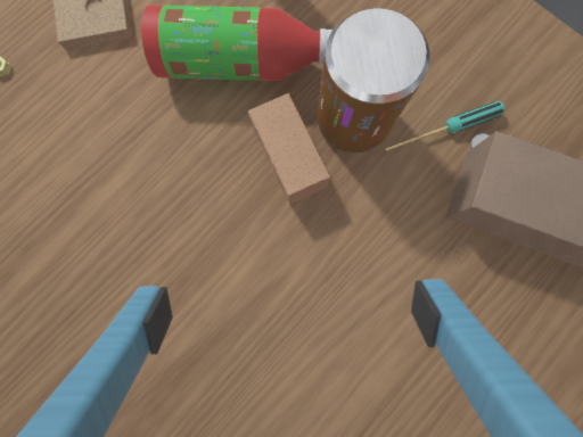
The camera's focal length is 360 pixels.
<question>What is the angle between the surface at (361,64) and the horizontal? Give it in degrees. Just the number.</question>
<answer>0</answer>
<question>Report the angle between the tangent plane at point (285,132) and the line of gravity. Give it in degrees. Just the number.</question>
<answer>90</answer>
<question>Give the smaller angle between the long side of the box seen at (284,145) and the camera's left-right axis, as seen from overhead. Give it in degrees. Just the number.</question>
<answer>65</answer>
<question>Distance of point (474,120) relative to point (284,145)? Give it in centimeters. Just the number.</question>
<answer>18.5</answer>
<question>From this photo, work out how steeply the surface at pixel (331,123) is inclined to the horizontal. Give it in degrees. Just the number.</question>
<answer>90</answer>
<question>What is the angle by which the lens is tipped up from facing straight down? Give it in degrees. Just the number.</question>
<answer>9</answer>
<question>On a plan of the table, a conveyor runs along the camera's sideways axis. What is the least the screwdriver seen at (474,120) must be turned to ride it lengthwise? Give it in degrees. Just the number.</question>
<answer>20</answer>
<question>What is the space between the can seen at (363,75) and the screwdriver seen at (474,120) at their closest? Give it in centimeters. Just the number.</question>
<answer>0.7</answer>
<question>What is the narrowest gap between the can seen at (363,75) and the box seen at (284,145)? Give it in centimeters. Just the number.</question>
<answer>1.8</answer>
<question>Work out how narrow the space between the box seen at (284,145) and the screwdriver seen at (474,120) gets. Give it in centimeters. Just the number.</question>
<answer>6.5</answer>
